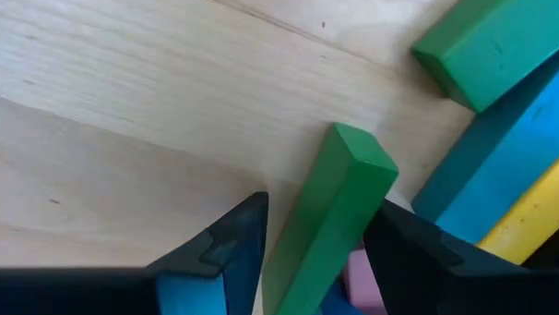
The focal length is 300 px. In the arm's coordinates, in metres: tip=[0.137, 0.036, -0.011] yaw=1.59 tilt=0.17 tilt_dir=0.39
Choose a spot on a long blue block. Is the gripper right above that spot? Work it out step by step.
Long blue block: pixel (515, 139)
Where the gripper would land: (315, 204)
Offset right in the image ≈ 0.057 m
Offset up in the image ≈ 0.031 m
Image right, in the arm's axes = (cos(yaw), sin(yaw)) = (cos(1.59), sin(1.59)) = (-0.019, 1.000)
Image up, in the arm's axes = (-sin(yaw), cos(yaw)) = (-1.000, -0.019)
Move = offset right · image right + offset up · image up = 0.057 · (-0.019, 1.000) + 0.031 · (-1.000, -0.019) = (-0.032, 0.056) m
New position = tip + move = (0.137, 0.036) + (-0.032, 0.056) = (0.105, 0.092) m
Distance to move = √((-0.032)² + 0.056²) = 0.064 m
Lined up (within 0.02 m)? 0.064 ≥ 0.02, so no
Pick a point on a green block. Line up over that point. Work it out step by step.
Green block: pixel (353, 175)
Where the gripper would land: (315, 204)
Offset right in the image ≈ 0.006 m
Offset up in the image ≈ 0.027 m
Image right, in the arm's axes = (cos(yaw), sin(yaw)) = (cos(1.59), sin(1.59)) = (-0.019, 1.000)
Image up, in the arm's axes = (-sin(yaw), cos(yaw)) = (-1.000, -0.019)
Move = offset right · image right + offset up · image up = 0.006 · (-0.019, 1.000) + 0.027 · (-1.000, -0.019) = (-0.027, 0.005) m
New position = tip + move = (0.137, 0.036) + (-0.027, 0.005) = (0.110, 0.041) m
Distance to move = √((-0.027)² + 0.005²) = 0.027 m
Already lined up (within 0.02 m)? 0.027 ≥ 0.02, so no
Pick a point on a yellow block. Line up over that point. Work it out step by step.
Yellow block: pixel (552, 200)
Where the gripper would land: (315, 204)
Offset right in the image ≈ 0.081 m
Offset up in the image ≈ 0.005 m
Image right, in the arm's axes = (cos(yaw), sin(yaw)) = (cos(1.59), sin(1.59)) = (-0.019, 1.000)
Image up, in the arm's axes = (-sin(yaw), cos(yaw)) = (-1.000, -0.019)
Move = offset right · image right + offset up · image up = 0.081 · (-0.019, 1.000) + 0.005 · (-1.000, -0.019) = (-0.007, 0.081) m
New position = tip + move = (0.137, 0.036) + (-0.007, 0.081) = (0.130, 0.117) m
Distance to move = √((-0.007)² + 0.081²) = 0.081 m
Already lined up (within 0.02 m)? 0.081 ≥ 0.02, so no
